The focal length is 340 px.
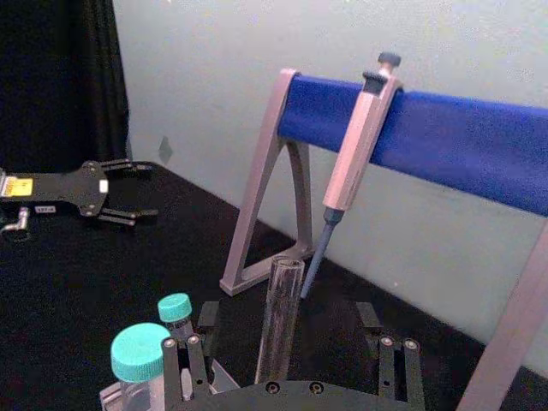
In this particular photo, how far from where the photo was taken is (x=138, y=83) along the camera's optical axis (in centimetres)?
86.1

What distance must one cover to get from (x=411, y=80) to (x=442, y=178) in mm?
177

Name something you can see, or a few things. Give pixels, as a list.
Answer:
- test tube [281,300]

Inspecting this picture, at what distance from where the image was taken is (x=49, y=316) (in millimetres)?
373

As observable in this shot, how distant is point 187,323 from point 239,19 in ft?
1.673

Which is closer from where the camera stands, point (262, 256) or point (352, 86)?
point (352, 86)

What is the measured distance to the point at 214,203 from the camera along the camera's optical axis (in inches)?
27.22

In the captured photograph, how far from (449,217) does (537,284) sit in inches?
7.14

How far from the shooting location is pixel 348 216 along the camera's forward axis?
49.1 centimetres

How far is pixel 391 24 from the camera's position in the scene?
0.388 meters

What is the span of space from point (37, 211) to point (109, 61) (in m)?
0.679

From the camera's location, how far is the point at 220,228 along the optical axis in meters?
0.598

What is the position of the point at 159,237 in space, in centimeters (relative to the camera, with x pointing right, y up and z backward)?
(-18.4, -5.2, -55.2)

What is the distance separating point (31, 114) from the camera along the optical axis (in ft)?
2.705

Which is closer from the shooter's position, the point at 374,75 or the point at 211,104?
the point at 374,75

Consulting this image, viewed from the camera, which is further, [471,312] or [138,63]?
[138,63]

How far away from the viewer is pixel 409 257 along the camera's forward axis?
0.438m

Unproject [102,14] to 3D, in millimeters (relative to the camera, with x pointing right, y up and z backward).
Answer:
(-425, 479, -837)
